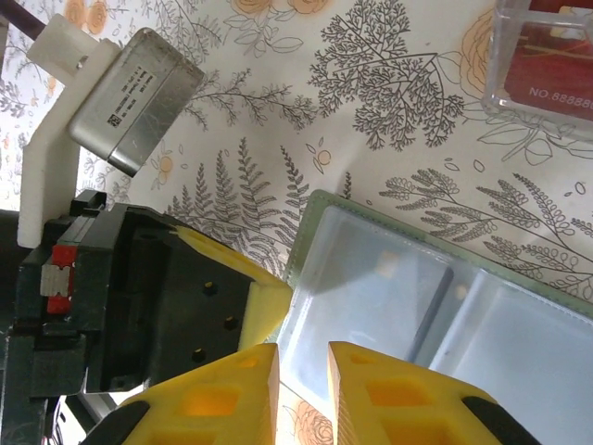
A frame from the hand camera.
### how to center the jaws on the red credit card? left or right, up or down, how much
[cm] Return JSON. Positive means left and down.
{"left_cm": -8, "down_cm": -7}

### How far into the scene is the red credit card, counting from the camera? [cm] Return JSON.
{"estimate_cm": 12}

